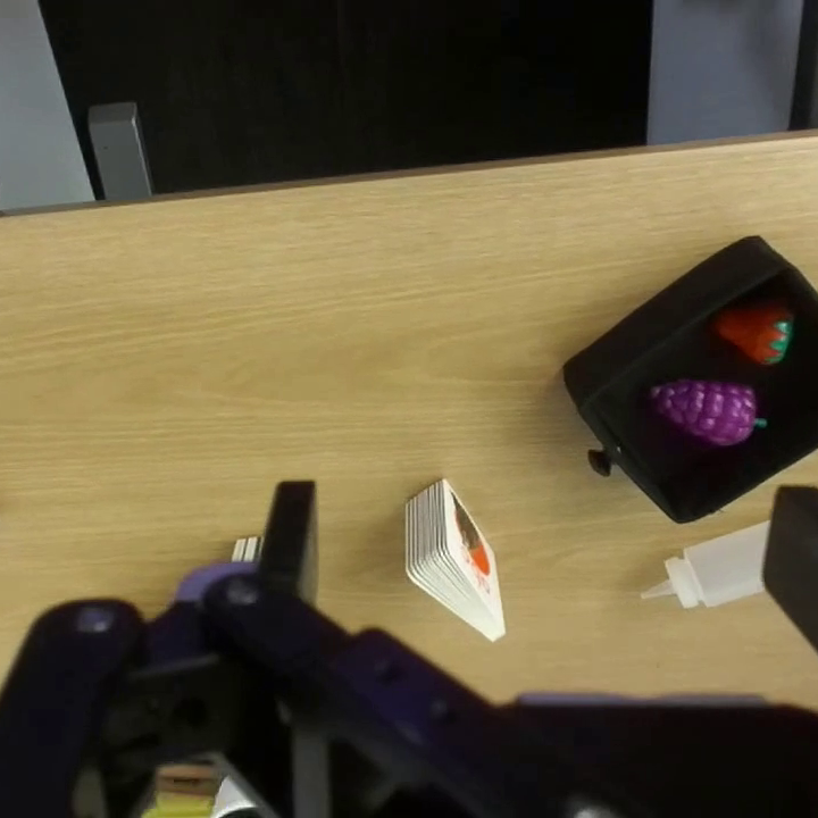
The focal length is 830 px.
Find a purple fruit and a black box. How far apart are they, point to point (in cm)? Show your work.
Purple fruit: pixel (707, 407), depth ≈ 61.6 cm
Black box: pixel (752, 276), depth ≈ 54.3 cm
Offset in the image plane ≈ 8.5 cm
Depth offset = 61.6 - 54.3 = 7.3 cm
Distance = √(offset in the image plane² + depth offset²) = √(8.5² + 7.3²) = 11.2 cm
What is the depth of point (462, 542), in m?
0.64
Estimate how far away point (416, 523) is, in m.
0.66
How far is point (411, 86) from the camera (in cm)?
128.6
